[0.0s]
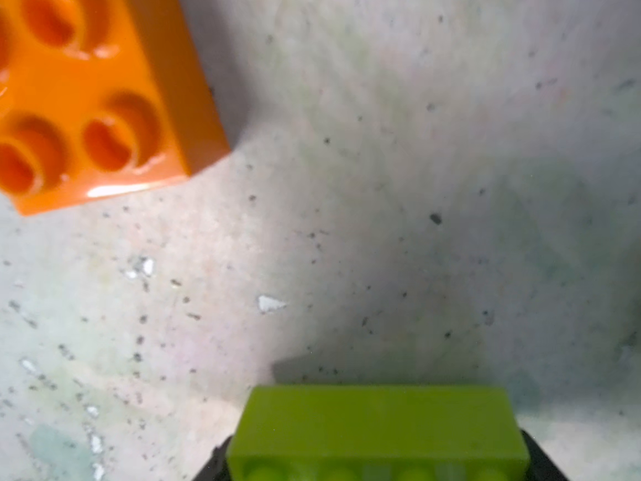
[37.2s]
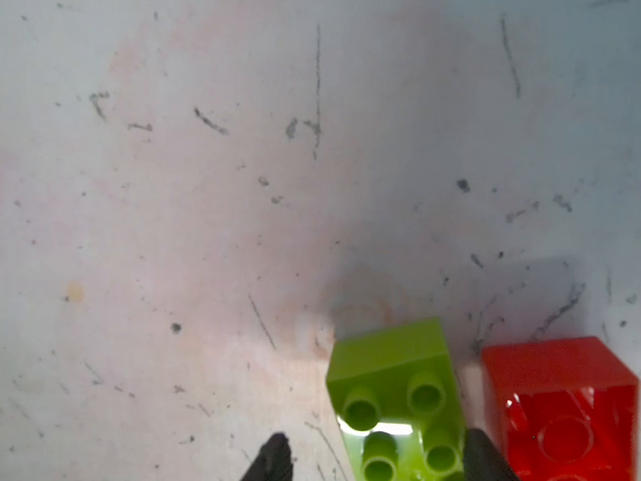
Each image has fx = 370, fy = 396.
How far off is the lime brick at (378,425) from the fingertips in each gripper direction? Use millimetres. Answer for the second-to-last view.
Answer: 2 millimeters to the right; 16 millimeters up; 6 millimeters back
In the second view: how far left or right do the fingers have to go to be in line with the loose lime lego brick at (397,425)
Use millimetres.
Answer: 7 millimeters to the right
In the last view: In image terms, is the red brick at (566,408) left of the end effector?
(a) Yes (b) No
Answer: (b)
